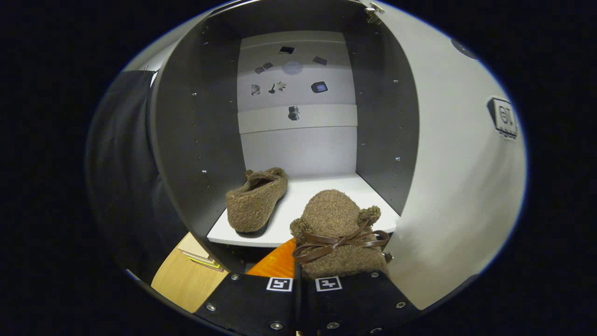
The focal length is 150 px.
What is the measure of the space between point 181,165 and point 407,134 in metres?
0.339

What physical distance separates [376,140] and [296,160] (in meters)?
0.230

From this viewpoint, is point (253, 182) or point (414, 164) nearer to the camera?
point (414, 164)

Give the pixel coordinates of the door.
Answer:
(456, 186)

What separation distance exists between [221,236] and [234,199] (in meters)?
0.092

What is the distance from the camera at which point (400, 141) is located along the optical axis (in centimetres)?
21.0

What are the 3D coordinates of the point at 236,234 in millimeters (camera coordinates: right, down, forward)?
(-107, 111, 214)

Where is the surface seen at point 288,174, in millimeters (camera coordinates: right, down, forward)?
(-41, 2, 457)

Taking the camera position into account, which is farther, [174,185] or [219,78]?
[219,78]

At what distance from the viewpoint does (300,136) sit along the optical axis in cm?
41.3

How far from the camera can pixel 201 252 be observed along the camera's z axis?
13.80 inches

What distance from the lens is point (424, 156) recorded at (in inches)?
5.65

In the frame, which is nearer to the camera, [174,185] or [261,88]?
[174,185]

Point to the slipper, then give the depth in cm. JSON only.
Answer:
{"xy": [256, 200], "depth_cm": 19.6}

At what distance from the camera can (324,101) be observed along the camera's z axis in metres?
0.381

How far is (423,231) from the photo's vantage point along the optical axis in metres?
0.139

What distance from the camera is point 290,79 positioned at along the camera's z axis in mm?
356

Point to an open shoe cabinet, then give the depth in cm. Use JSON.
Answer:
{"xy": [298, 154], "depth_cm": 43.4}

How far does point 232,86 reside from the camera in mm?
324

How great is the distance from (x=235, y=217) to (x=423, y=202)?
0.819ft
